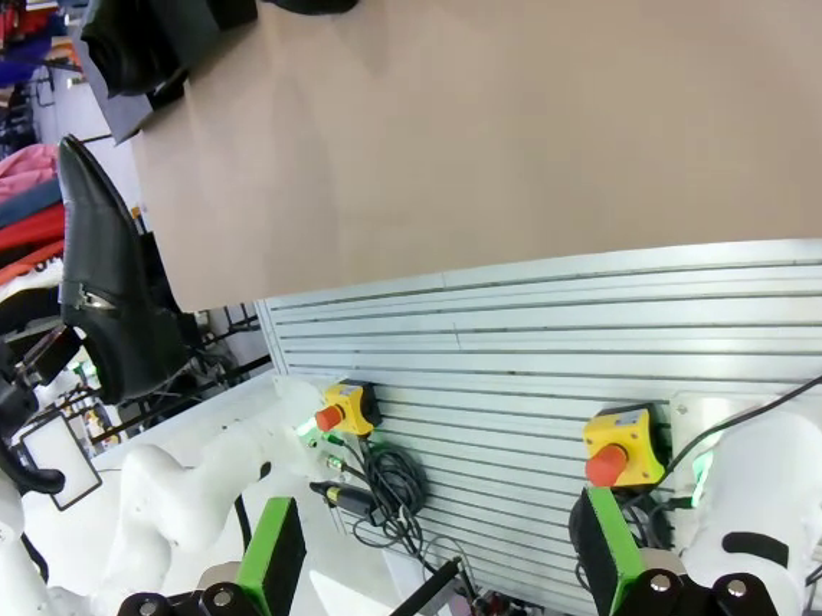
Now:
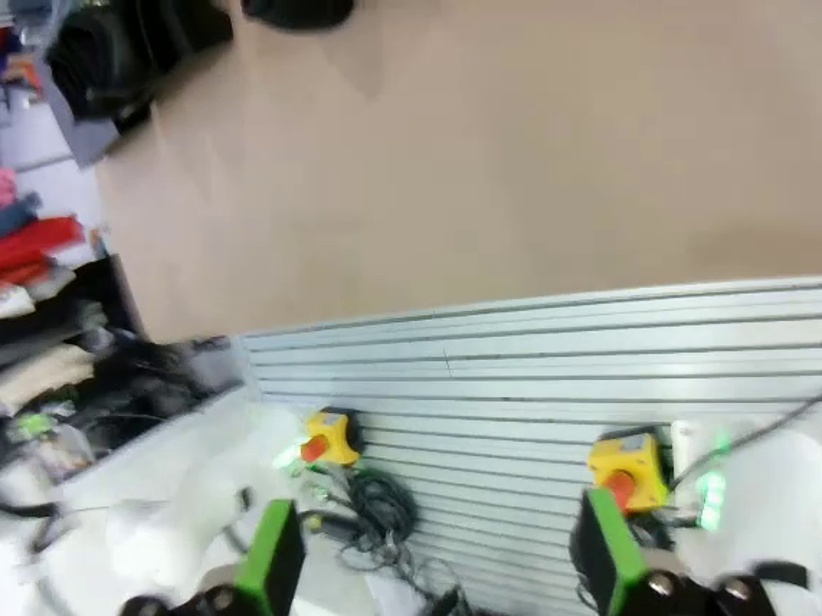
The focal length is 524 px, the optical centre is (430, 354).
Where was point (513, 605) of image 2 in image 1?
[517, 586]
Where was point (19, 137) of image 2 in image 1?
[63, 115]
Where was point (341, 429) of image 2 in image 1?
[357, 400]
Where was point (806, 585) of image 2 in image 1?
[786, 563]
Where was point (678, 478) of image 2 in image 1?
[676, 459]
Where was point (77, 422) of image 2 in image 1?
[109, 397]
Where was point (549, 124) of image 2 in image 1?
[537, 94]
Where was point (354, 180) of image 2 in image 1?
[364, 152]
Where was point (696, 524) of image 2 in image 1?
[690, 505]
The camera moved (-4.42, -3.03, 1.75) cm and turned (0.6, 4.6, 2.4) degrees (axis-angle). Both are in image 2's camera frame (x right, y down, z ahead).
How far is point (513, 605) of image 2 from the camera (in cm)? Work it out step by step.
Same point in image 1: (517, 586)
Lens distortion: too large to triangulate
Depth ≈ 83.6 cm
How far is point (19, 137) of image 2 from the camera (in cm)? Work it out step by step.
Same point in image 1: (63, 115)
Lens distortion: too large to triangulate
Depth ≈ 303.1 cm
